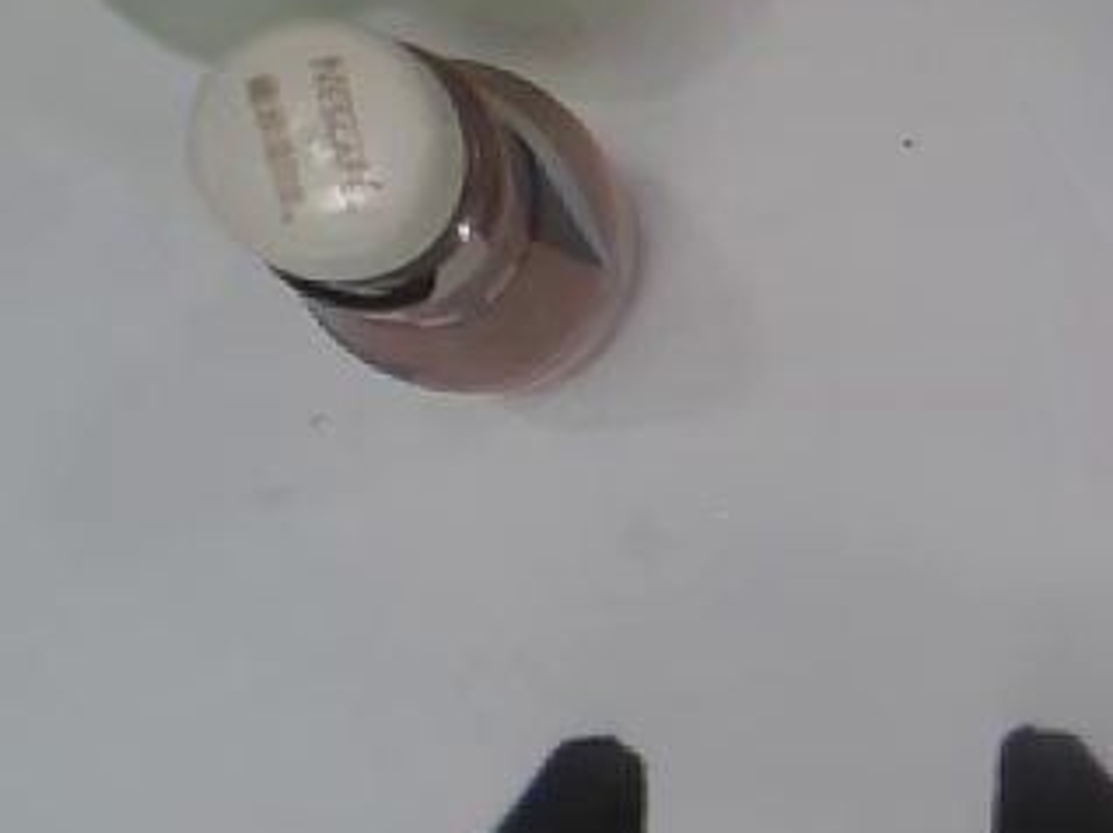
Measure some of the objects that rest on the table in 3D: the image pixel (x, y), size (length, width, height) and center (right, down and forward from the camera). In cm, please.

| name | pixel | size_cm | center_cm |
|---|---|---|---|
| jar with white lid | [449, 225] | [4.8, 4.3, 16.7] | [-1.0, -2.9, 29.5] |

